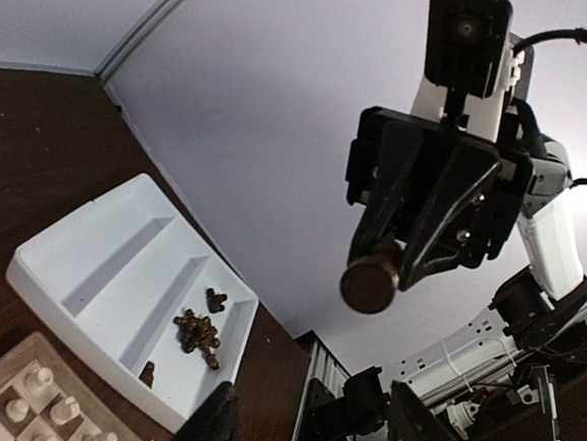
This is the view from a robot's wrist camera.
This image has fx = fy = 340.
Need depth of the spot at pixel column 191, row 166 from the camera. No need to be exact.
65 centimetres

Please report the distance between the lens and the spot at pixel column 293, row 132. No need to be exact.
61 centimetres

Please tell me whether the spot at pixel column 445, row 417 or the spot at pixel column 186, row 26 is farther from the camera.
The spot at pixel column 445, row 417

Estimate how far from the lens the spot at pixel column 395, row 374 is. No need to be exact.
44 centimetres

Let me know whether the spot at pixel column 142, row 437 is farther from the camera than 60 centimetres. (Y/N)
N

